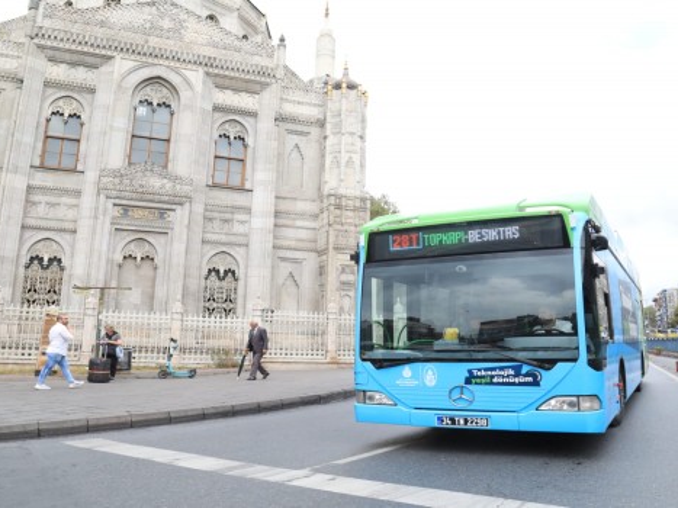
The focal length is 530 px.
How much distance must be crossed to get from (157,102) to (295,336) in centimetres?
1189

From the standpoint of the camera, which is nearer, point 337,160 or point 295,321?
point 295,321

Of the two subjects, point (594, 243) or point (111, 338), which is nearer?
point (594, 243)

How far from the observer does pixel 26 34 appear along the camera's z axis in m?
21.1

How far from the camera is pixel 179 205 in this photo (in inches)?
854

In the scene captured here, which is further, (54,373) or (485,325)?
(54,373)

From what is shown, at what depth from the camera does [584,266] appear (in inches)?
211

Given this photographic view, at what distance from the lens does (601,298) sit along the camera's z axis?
5.80 metres

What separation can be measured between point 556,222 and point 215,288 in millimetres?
18143

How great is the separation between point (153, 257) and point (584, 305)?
61.5ft

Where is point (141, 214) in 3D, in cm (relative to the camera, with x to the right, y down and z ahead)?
(-788, -159, 2128)

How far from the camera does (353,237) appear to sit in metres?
22.5

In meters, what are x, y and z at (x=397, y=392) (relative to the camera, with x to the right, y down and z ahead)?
(0.62, 1.49, 5.71)

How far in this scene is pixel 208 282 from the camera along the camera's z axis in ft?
72.0

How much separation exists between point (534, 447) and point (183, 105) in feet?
67.7

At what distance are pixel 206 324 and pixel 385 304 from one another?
1231 cm

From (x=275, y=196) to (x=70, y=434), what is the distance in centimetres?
1741

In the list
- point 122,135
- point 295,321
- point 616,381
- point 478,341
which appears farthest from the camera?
point 122,135

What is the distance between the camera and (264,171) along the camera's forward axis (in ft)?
76.4

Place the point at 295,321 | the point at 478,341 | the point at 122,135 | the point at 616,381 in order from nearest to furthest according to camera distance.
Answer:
the point at 478,341 → the point at 616,381 → the point at 295,321 → the point at 122,135

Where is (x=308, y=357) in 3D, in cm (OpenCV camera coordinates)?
(-103, 353, 1808)

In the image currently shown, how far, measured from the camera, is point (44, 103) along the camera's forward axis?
21.3 m

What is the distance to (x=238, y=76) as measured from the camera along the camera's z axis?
920 inches
